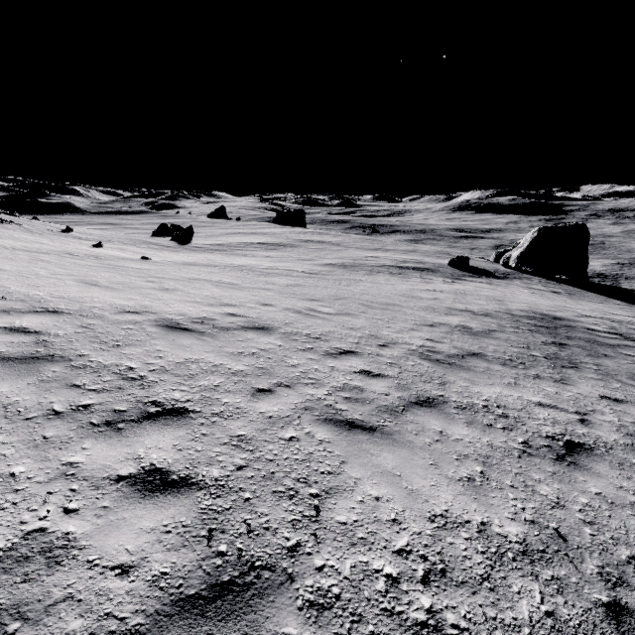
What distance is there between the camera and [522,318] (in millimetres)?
14695

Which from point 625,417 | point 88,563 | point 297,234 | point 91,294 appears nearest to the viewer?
point 88,563

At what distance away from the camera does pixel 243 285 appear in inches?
522

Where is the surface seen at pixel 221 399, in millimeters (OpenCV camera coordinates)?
(-1300, 1112, 4312)

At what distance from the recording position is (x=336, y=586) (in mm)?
2303

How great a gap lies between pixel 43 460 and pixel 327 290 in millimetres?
13438

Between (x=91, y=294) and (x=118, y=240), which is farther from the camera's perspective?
(x=118, y=240)

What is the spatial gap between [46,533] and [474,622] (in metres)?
3.12

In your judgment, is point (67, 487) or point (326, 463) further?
point (326, 463)

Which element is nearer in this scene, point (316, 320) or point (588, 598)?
point (588, 598)

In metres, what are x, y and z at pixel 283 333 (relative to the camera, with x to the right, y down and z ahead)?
(-0.82, 0.39, 7.60)

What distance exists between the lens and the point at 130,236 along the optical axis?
37.5 metres

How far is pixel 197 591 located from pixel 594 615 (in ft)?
10.2

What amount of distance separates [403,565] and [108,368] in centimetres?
430

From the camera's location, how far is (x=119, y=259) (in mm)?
15945

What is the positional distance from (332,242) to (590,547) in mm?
48005

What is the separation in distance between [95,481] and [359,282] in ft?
59.0

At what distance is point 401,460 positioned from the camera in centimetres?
384

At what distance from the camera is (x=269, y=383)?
5.04m

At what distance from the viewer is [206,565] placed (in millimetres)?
2258

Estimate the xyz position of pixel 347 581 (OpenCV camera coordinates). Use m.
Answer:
(0.22, 1.96, 2.35)

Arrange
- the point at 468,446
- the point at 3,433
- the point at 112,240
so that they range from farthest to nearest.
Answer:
1. the point at 112,240
2. the point at 468,446
3. the point at 3,433

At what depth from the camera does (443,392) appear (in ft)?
19.8
